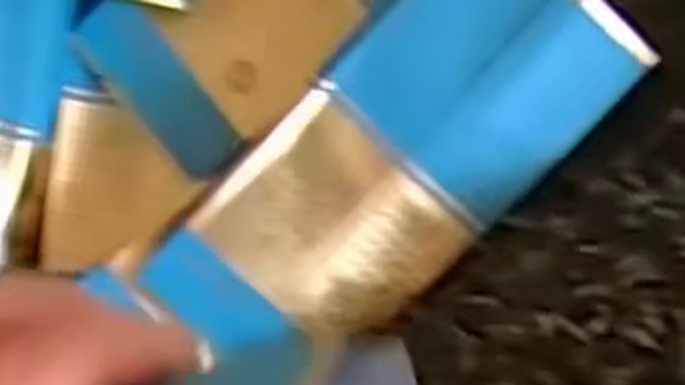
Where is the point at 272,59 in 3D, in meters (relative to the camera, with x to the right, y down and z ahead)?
(-0.019, -0.035, 0.366)

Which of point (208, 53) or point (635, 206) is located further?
point (208, 53)

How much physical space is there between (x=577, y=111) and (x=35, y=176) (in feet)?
0.470

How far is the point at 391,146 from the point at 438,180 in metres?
0.014

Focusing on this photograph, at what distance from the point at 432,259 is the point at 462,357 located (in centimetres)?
3.7

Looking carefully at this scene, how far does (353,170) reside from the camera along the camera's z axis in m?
0.341

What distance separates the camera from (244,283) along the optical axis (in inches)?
13.51

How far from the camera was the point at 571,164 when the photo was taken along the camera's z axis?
34.4 cm

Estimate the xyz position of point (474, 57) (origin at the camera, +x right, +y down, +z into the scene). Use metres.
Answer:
(0.032, -0.033, 0.336)

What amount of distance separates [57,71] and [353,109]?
0.277ft

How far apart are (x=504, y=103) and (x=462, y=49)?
17mm

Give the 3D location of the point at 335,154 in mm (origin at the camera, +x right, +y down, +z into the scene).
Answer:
(-2, -10, 340)

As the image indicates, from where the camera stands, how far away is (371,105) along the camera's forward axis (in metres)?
0.338

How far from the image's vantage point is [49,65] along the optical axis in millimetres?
363

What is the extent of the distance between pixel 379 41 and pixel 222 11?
5.2 centimetres

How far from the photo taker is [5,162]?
35.5 centimetres

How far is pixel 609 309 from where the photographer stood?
0.306m

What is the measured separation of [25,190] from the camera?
1.190 feet

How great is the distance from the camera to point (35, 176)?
36.7 centimetres
